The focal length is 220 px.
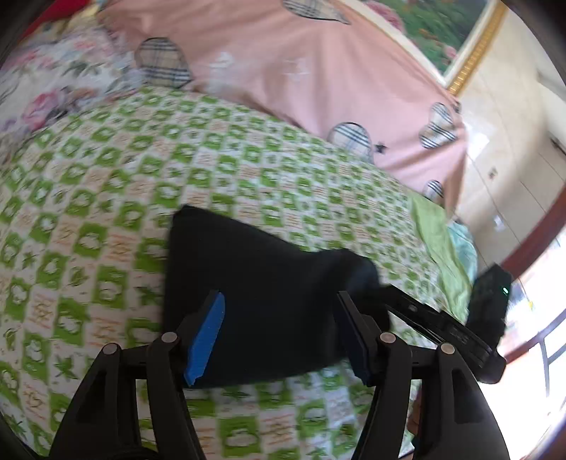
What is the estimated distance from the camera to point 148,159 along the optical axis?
271 millimetres

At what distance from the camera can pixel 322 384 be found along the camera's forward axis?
0.20m

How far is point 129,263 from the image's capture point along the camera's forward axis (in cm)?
18.5

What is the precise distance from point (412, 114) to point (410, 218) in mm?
338

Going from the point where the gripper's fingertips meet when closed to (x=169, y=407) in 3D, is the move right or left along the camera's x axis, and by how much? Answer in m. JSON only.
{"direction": "left", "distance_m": 0.030}

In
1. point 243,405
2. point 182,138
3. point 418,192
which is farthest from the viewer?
point 418,192

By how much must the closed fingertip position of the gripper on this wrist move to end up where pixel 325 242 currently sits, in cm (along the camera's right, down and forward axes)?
(8.0, -2.8, 23.3)

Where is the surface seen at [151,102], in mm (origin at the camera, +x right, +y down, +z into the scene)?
(-261, -279, 327)

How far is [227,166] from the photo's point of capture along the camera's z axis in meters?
0.35

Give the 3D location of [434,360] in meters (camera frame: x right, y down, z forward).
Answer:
(0.062, 0.049, 0.060)

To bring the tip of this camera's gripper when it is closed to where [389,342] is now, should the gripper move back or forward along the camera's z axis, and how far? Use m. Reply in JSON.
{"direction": "back", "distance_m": 0.060}

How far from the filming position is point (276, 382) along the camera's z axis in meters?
0.18

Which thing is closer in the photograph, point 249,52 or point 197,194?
point 197,194

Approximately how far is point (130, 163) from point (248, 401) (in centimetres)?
33.0

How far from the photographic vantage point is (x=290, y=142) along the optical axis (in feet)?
1.49

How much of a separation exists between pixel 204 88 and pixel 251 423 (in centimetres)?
57.6

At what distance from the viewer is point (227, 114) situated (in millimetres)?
400

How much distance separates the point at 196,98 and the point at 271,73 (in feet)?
0.58

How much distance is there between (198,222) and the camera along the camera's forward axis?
7.45 inches

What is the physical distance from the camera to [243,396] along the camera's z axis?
6.19 inches

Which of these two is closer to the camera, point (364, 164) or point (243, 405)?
point (243, 405)

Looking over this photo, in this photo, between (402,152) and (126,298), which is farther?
(402,152)

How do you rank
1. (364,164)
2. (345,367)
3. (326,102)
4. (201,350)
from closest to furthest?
(201,350), (345,367), (326,102), (364,164)

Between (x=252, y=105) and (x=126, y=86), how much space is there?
31.4cm

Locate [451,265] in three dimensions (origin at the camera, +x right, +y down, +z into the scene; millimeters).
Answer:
(581, 91, 559)

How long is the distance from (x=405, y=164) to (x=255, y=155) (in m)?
0.55

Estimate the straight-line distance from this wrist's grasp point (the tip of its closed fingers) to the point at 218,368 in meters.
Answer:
0.08
